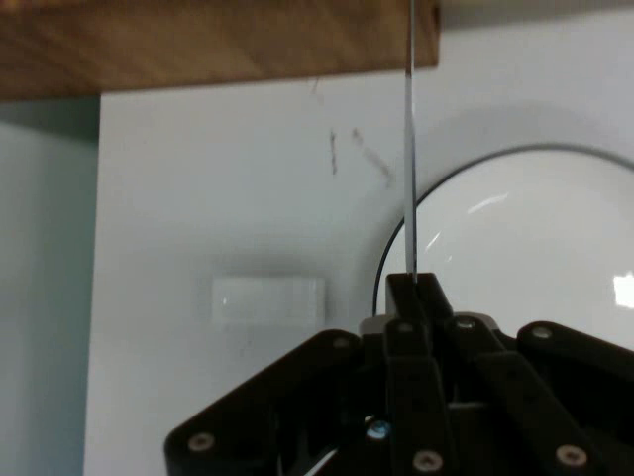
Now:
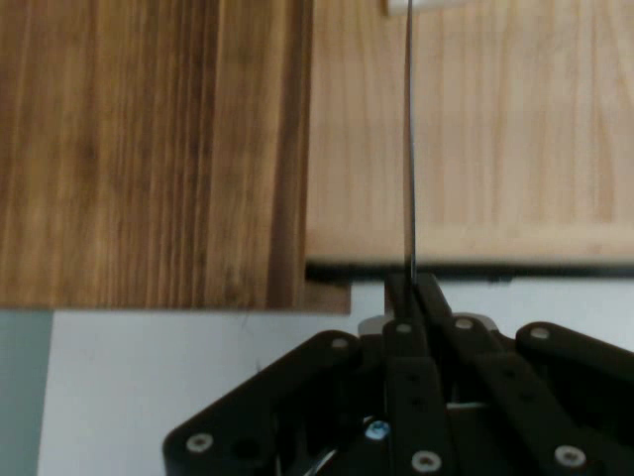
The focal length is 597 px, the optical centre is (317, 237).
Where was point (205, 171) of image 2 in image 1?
out of view
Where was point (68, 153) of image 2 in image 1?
out of view
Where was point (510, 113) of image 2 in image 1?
out of view
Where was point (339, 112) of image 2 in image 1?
out of view
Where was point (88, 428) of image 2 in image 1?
[148, 218]
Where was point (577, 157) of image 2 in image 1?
out of view
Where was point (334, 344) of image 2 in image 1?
on the gripper
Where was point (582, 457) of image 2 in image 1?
on the gripper
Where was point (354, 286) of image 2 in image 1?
[441, 38]
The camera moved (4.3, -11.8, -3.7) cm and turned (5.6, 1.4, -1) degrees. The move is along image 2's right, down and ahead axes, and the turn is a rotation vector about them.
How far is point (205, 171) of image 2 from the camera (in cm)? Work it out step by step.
Match in image 1: out of view, so can't triangulate
Depth by eye ≈ 31.4 cm
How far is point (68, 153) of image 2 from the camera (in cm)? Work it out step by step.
Match in image 1: out of view, so can't triangulate
Depth by eye ≈ 33.8 cm
